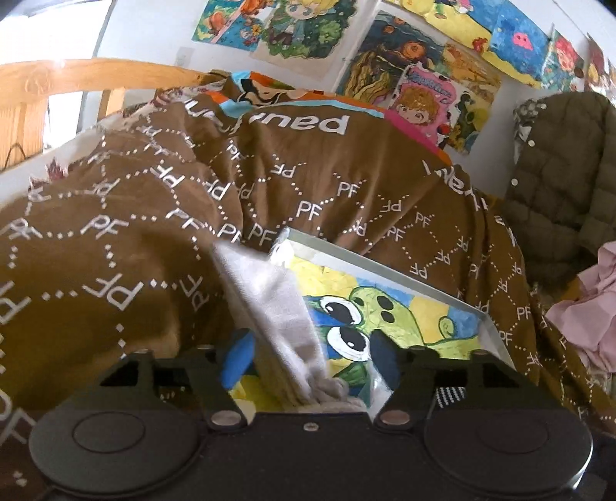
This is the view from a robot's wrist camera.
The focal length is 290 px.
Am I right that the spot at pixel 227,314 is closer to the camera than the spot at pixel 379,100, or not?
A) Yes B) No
A
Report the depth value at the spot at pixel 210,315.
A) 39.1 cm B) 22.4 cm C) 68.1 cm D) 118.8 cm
B
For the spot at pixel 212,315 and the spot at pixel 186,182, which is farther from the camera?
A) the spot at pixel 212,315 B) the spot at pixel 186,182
B
